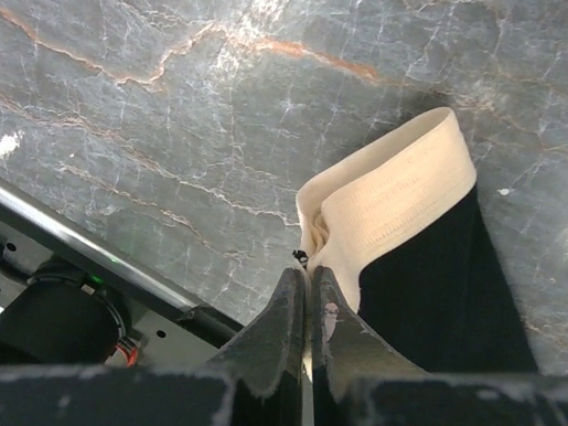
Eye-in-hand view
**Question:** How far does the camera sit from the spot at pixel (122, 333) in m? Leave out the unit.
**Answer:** 0.295

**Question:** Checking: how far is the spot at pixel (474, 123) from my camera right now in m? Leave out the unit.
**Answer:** 0.204

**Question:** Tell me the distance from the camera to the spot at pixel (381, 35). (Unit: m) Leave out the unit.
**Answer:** 0.196

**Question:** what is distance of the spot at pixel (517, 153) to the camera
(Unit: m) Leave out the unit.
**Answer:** 0.207

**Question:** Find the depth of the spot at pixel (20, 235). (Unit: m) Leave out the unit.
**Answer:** 0.286

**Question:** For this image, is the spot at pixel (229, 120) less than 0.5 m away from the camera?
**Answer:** Yes.

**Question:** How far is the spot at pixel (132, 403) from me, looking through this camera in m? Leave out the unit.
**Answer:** 0.033

